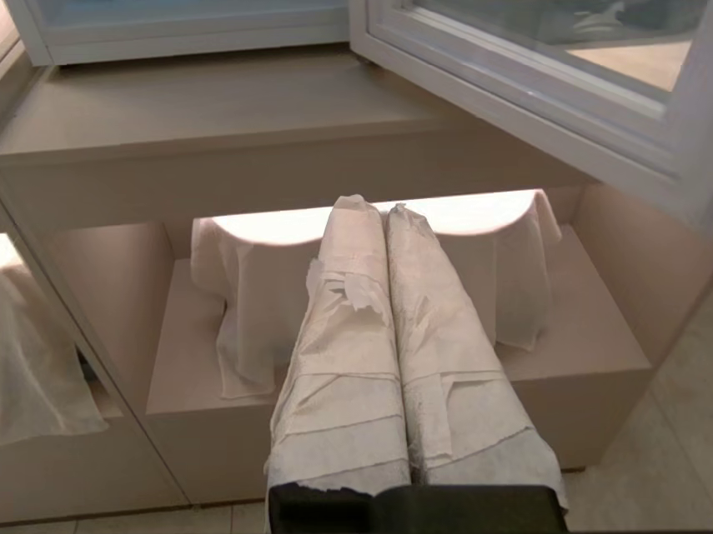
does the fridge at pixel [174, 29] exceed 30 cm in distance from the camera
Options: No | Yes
Yes
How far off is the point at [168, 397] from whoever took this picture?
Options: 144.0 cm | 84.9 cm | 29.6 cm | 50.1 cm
84.9 cm
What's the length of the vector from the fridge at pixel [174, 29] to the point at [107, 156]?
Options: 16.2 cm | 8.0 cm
16.2 cm
